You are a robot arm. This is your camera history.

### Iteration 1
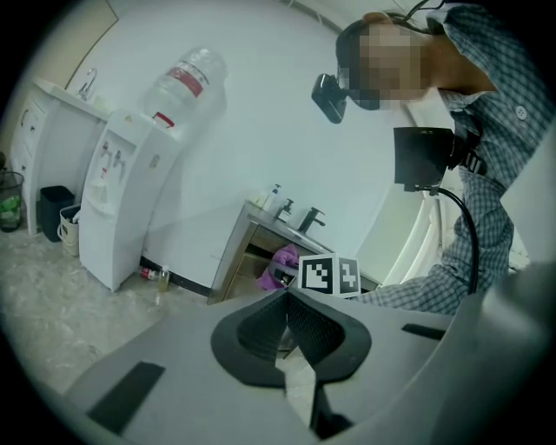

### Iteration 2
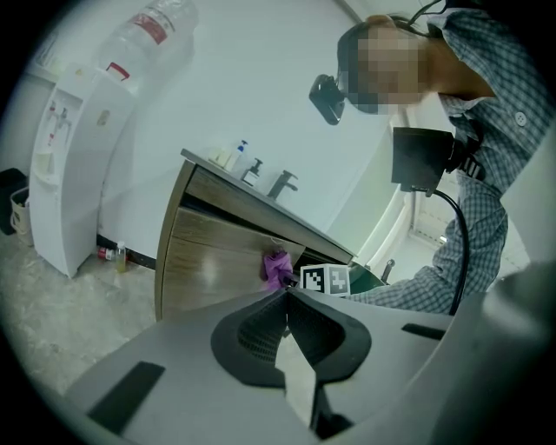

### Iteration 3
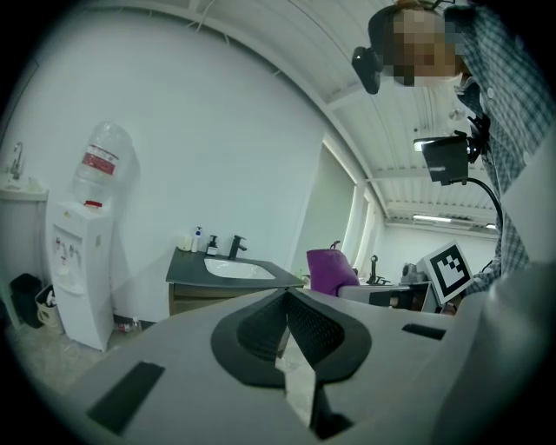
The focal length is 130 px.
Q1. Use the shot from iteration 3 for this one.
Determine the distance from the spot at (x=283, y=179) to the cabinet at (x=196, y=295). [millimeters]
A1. Around 1194 millimeters, point to point.

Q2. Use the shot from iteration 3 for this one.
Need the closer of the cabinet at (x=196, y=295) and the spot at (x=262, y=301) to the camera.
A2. I'd say the spot at (x=262, y=301).

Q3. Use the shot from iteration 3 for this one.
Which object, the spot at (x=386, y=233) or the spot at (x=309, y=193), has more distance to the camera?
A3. The spot at (x=386, y=233) is the more distant one.

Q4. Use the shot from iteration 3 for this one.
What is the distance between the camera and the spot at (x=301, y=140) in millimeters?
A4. The camera is 1420 millimeters from the spot at (x=301, y=140).

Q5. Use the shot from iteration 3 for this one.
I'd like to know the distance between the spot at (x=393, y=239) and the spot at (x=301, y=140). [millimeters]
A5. About 4614 millimeters apart.

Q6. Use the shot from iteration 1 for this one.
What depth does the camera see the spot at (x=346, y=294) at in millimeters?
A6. Looks like 164 millimeters.

